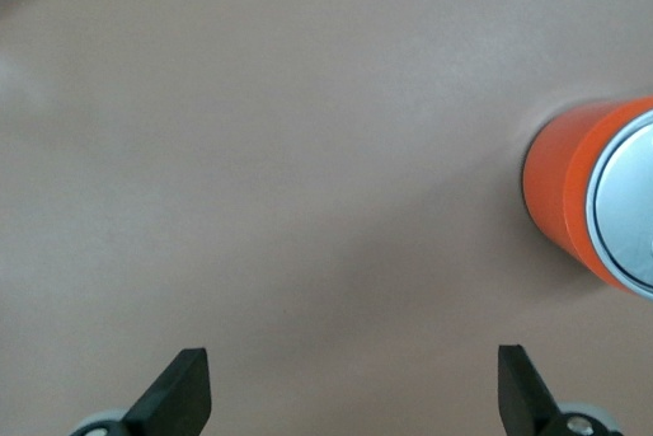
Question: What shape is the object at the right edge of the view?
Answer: A cylinder

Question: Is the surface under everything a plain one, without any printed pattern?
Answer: Yes, the surface is plain.

Question: How big is the gap between the gripper tips and the orange-red can near (574, 192)? Use a full sentence.
Answer: The Euclidean distance from the gripper fingertips to the orange-red can near (574, 192) is 0.306 meters.

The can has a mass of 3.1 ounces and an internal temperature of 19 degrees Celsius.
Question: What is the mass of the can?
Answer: 3.1 ounces

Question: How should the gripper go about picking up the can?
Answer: Center the open jaws around its sides and close them gently so it doesn't dent or tip.

